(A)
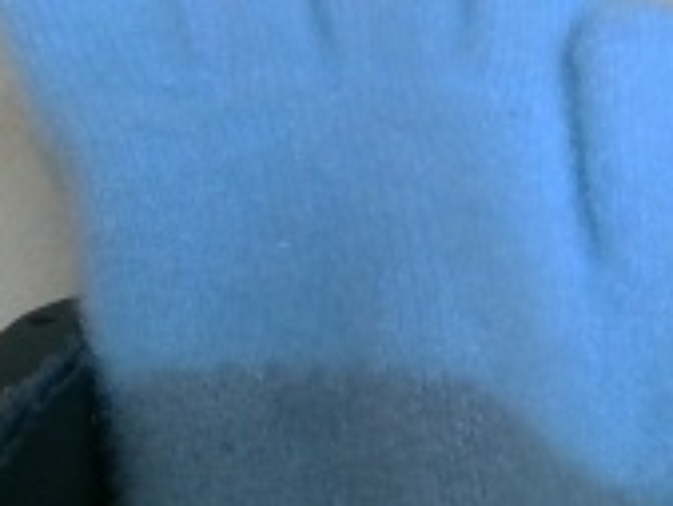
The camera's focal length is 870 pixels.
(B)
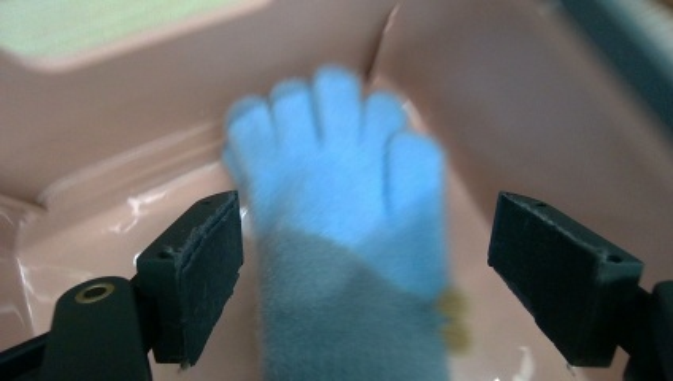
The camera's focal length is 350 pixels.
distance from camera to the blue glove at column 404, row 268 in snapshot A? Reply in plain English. Maybe 8.1 cm.
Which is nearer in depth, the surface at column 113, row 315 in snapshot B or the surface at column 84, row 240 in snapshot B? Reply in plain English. The surface at column 113, row 315 in snapshot B is nearer the lens.
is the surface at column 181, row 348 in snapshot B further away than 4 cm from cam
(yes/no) Yes.
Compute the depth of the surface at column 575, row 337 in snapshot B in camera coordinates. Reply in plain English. It's 7.0 cm away.
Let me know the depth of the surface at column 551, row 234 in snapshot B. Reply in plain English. 7.6 cm.
